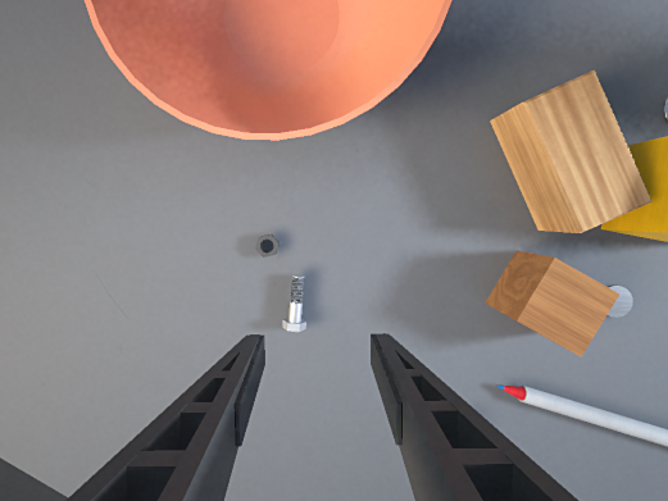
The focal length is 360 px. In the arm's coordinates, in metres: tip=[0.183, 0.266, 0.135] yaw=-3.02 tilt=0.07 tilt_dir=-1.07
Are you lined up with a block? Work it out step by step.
Block: pixel (553, 300)
Where the gripper would land: (321, 282)
Error right in the image ≈ 0.120 m
Error up in the image ≈ -0.003 m
Image right, in the arm's axes = (cos(yaw), sin(yaw)) = (cos(-3.02), sin(-3.02)) = (-0.993, -0.121)
Image up, in the arm's axes = (-sin(yaw), cos(yaw)) = (0.121, -0.993)
Move = error right * image right + error up * image up = 0.120 * (-0.993, -0.121) + (-0.003) * (0.121, -0.993) = (-0.120, -0.012) m
Target = tip + move = (0.183, 0.266) + (-0.120, -0.012) = (0.063, 0.254) m
Distance to move = sqrt((-0.120)^2 + (-0.012)^2) = 0.121 m
Lined up (within 0.02 m)? 0.121 >= 0.02, so no
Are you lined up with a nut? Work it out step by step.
Nut: pixel (260, 249)
Where the gripper would land: (321, 282)
Error right in the image ≈ -0.037 m
Error up in the image ≈ 0.022 m
Image right, in the arm's axes = (cos(yaw), sin(yaw)) = (cos(-3.02), sin(-3.02)) = (-0.993, -0.121)
Image up, in the arm's axes = (-sin(yaw), cos(yaw)) = (0.121, -0.993)
Move = error right * image right + error up * image up = -0.037 * (-0.993, -0.121) + 0.022 * (0.121, -0.993) = (0.039, -0.017) m
Target = tip + move = (0.183, 0.266) + (0.039, -0.017) = (0.222, 0.249) m
Distance to move = sqrt(0.039^2 + (-0.017)^2) = 0.043 m
Lined up (within 0.02 m)? 0.043 >= 0.02, so no
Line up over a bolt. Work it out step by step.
Bolt: pixel (295, 306)
Where the gripper would land: (321, 282)
Error right in the image ≈ -0.016 m
Error up in the image ≈ -0.012 m
Image right, in the arm's axes = (cos(yaw), sin(yaw)) = (cos(-3.02), sin(-3.02)) = (-0.993, -0.121)
Image up, in the arm's axes = (-sin(yaw), cos(yaw)) = (0.121, -0.993)
Move = error right * image right + error up * image up = -0.016 * (-0.993, -0.121) + (-0.012) * (0.121, -0.993) = (0.014, 0.014) m
Target = tip + move = (0.183, 0.266) + (0.014, 0.014) = (0.197, 0.280) m
Distance to move = sqrt(0.014^2 + 0.014^2) = 0.01980 m
Lined up already (within 0.02 m)? 0.01980 < 0.02, so yes
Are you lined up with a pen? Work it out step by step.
Pen: pixel (591, 414)
Where the gripper would land: (321, 282)
Error right in the image ≈ 0.160 m
Error up in the image ≈ -0.077 m
Image right, in the arm's axes = (cos(yaw), sin(yaw)) = (cos(-3.02), sin(-3.02)) = (-0.993, -0.121)
Image up, in the arm's axes = (-sin(yaw), cos(yaw)) = (0.121, -0.993)
Move = error right * image right + error up * image up = 0.160 * (-0.993, -0.121) + (-0.077) * (0.121, -0.993) = (-0.168, 0.057) m
Target = tip + move = (0.183, 0.266) + (-0.168, 0.057) = (0.015, 0.323) m
Distance to move = sqrt((-0.168)^2 + 0.057^2) = 0.177 m
Lined up (within 0.02 m)? 0.177 >= 0.02, so no
